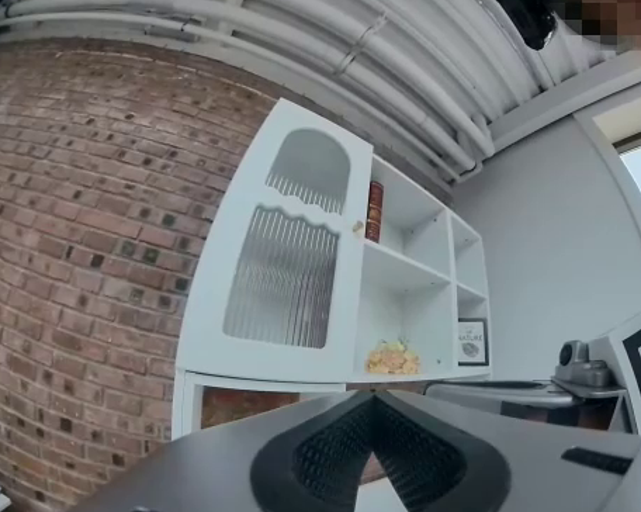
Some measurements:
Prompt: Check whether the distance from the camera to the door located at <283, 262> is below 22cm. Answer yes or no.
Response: no

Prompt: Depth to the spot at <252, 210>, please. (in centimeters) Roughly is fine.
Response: 40

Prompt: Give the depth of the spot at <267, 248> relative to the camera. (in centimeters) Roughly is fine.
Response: 40

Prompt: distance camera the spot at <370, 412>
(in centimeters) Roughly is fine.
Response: 9

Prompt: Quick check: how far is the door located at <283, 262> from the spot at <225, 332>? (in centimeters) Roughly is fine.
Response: 16

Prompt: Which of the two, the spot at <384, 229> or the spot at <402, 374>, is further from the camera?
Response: spot at <384, 229>

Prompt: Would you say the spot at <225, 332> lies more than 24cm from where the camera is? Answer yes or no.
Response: yes

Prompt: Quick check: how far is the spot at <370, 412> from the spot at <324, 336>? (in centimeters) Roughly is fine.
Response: 30

